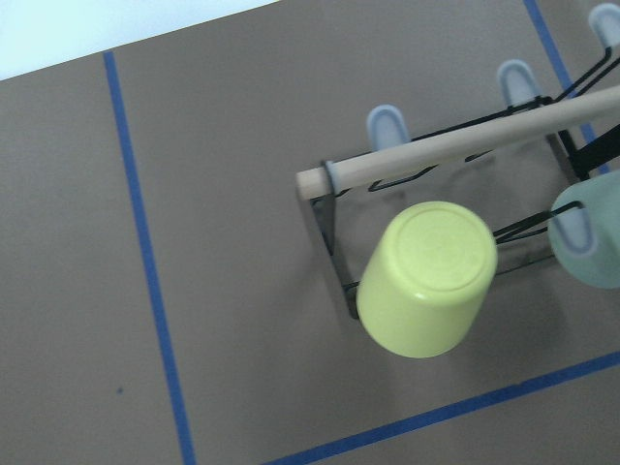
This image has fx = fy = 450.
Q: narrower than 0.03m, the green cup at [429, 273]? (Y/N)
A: N.
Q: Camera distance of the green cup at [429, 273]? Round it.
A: 0.22m.
